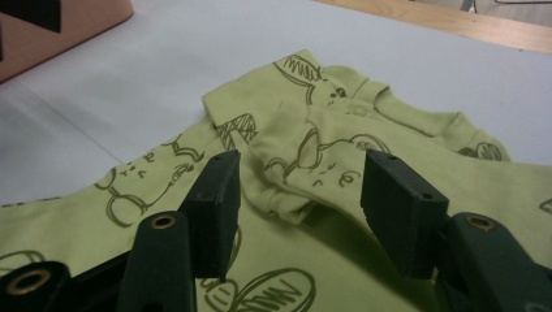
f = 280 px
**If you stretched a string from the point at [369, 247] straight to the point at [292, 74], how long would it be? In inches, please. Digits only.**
5.7

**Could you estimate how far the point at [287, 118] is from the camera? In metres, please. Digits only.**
0.187

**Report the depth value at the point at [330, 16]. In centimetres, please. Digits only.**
33.3

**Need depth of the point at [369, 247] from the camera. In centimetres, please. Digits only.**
16.2

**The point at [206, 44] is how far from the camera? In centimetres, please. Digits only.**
31.7

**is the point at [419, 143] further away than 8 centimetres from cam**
Yes.

